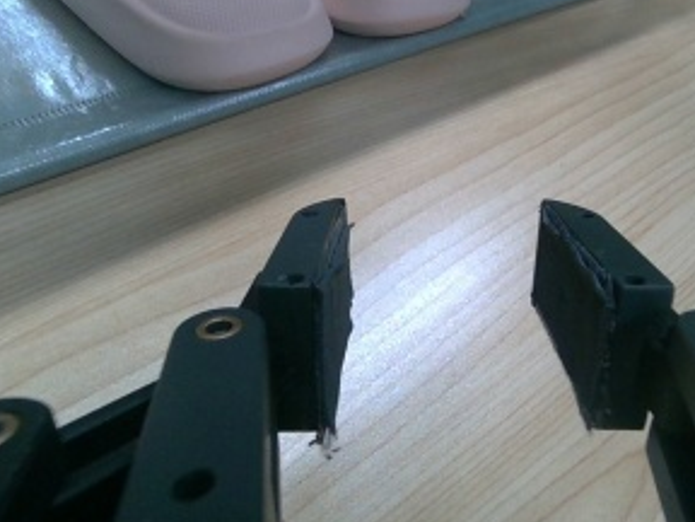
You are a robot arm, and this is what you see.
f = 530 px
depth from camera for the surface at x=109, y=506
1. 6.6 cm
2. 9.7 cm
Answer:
1
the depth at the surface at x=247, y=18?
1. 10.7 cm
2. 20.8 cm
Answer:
2
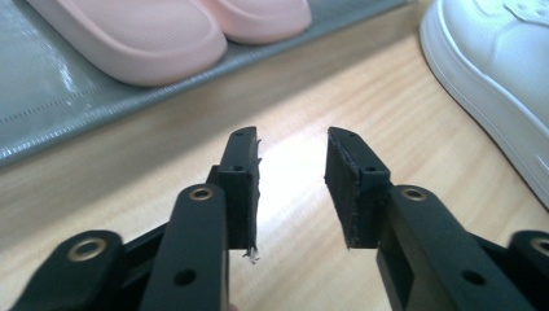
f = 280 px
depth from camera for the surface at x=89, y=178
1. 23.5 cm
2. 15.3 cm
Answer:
2
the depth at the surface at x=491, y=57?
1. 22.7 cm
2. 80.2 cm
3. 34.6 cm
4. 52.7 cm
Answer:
1
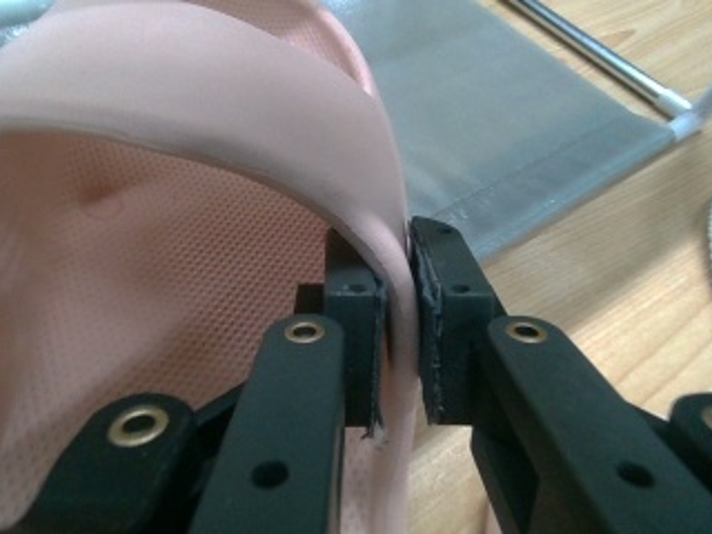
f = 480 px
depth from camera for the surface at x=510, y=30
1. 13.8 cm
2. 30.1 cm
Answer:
2
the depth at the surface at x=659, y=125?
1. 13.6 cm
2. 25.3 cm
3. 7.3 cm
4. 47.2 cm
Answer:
2
